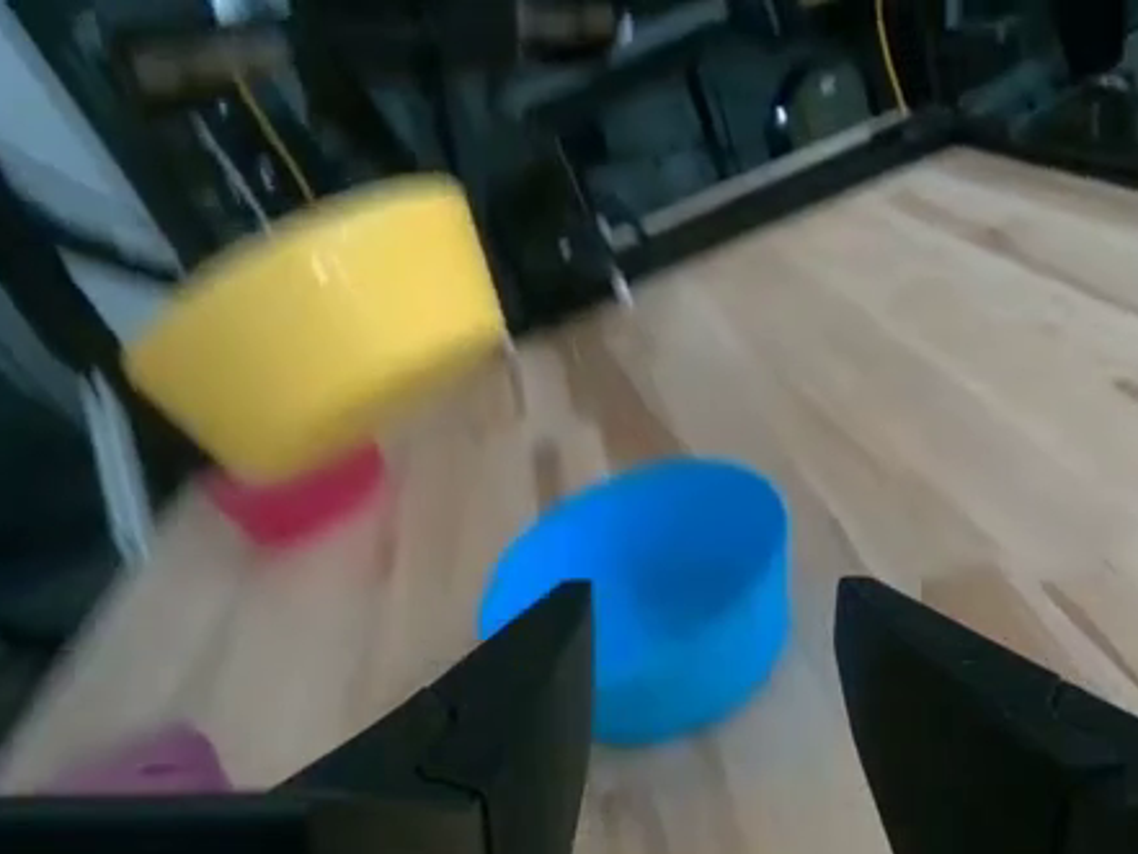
(1) Which way across the photo must the yellow bowl seen at column 336, row 313 be dragged so that it reaches the blue bowl seen at column 669, row 532? Answer right or left.
Solution: right
(2) Is the yellow bowl seen at column 336, row 313 less than 30 millimeters wide from edge to edge? Write 1 for yes and 0 for no.
Solution: 0
(3) quick one: in the image, would the blue bowl seen at column 669, row 532 go down or up to get to the yellow bowl seen at column 336, row 313?
Solution: up
(4) i need to know: does the blue bowl seen at column 669, row 532 go farther from the camera or closer to the camera when it's moved to the yellow bowl seen at column 336, row 313?
Solution: closer
